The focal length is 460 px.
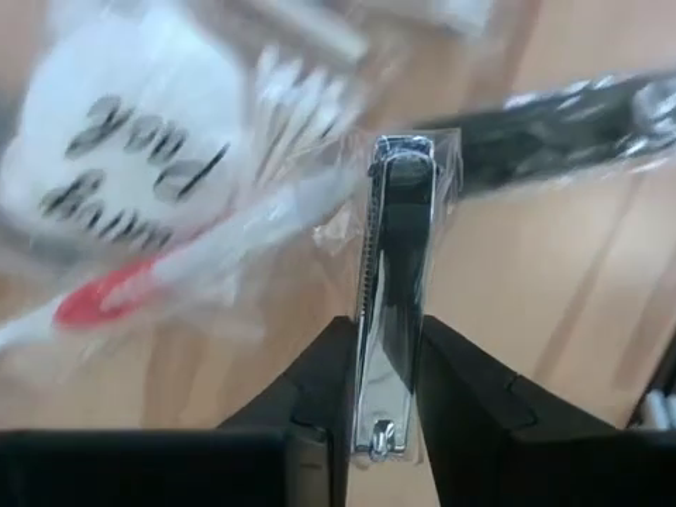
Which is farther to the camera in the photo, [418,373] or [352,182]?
[352,182]

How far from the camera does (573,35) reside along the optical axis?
0.522ft

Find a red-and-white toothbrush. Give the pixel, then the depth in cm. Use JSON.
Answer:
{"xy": [107, 302], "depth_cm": 14.3}

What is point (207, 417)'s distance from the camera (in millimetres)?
168

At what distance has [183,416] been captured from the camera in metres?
0.166

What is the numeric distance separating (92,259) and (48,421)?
6.6 centimetres

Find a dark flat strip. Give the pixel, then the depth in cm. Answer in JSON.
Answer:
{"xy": [571, 119], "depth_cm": 16.5}

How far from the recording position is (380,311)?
9.3 centimetres

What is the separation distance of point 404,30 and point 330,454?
136mm

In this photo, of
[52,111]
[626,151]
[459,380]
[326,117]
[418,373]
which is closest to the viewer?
[459,380]

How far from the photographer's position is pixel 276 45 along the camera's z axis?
132mm

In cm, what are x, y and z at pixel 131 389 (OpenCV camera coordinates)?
(-7.2, 4.7, 15.9)

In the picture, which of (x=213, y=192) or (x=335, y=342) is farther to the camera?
(x=213, y=192)

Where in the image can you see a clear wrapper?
[390, 268]

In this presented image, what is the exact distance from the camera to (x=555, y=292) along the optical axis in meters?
0.186

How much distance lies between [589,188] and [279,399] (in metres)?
0.161

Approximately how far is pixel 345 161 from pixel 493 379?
99 millimetres

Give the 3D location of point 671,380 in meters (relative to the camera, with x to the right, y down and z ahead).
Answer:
(0.160, 0.061, 0.213)

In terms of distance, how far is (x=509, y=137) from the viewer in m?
0.161

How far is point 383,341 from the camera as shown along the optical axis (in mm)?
94
